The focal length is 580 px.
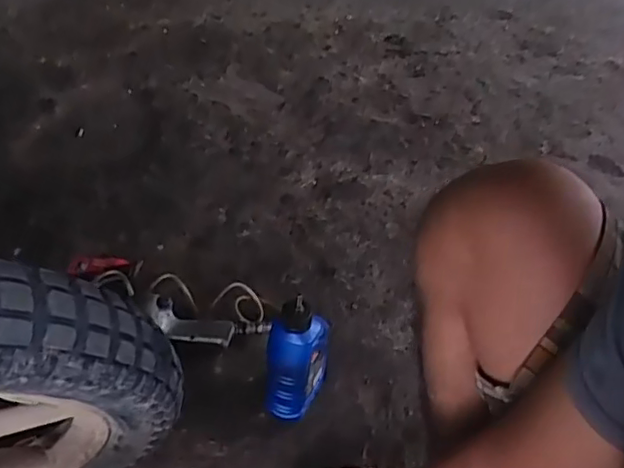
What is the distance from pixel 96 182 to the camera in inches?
51.02

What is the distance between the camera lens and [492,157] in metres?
1.570

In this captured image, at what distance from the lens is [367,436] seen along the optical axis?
2.801ft

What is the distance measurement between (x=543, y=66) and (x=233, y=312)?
5.228 ft

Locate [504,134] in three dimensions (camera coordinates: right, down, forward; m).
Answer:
(0.554, -0.287, 1.641)

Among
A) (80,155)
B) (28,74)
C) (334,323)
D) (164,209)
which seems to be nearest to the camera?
(334,323)

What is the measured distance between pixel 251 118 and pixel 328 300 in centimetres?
70.0

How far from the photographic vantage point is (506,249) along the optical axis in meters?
0.390

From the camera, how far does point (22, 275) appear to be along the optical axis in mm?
373

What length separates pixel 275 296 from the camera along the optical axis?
1045mm

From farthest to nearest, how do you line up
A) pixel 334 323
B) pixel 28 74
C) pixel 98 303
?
pixel 28 74
pixel 334 323
pixel 98 303

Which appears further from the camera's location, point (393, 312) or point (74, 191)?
point (74, 191)

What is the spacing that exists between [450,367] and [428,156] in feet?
3.578

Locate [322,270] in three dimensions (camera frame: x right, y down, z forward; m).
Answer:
(0.021, 0.071, 1.125)

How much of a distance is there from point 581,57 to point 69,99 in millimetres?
1778

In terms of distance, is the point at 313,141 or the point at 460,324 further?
the point at 313,141

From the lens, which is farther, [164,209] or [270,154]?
[270,154]

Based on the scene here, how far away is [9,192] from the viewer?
4.264ft

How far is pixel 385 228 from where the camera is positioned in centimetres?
124.7

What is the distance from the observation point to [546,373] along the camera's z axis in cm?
37.5

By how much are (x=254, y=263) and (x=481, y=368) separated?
2.372 feet

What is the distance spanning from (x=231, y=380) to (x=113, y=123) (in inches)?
36.20

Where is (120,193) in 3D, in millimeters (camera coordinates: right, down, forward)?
(-414, -88, 1283)
